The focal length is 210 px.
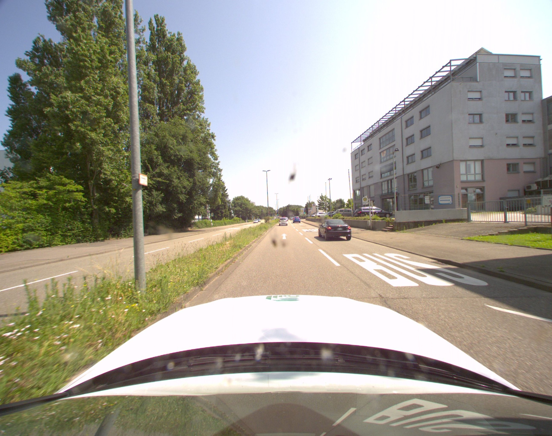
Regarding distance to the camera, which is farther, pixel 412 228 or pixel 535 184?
pixel 535 184

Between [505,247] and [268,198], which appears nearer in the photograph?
[505,247]

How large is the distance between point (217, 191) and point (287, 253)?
2568 cm

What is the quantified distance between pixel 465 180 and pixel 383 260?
1082 inches

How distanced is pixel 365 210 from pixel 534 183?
2185cm

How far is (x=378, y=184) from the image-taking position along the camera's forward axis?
1647 inches

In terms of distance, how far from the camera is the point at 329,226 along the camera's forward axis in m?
13.0

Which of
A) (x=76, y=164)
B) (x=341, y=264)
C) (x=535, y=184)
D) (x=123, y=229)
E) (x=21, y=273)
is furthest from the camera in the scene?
(x=535, y=184)

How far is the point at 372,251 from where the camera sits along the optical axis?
8.87m

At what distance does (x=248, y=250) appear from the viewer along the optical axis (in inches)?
377

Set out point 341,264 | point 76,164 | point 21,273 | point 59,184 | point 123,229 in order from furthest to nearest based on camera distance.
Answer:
point 123,229 > point 76,164 > point 59,184 > point 21,273 > point 341,264

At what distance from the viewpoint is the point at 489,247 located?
792 cm

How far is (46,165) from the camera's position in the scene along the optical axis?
1527 centimetres

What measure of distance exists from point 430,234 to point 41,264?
806 inches

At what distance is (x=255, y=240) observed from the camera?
44.4 ft

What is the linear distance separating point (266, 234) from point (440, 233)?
12691 mm

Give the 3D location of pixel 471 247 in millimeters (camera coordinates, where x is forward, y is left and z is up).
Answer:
(8119, -7523, -1184)

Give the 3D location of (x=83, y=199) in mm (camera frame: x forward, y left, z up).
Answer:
(15247, 14524, 1254)

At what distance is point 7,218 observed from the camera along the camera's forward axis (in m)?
12.2

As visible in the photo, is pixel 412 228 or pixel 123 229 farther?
pixel 123 229

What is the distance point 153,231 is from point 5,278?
64.1ft

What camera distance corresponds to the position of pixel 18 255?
11427mm

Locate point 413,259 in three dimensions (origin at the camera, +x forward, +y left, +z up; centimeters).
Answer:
(719, -466, -145)
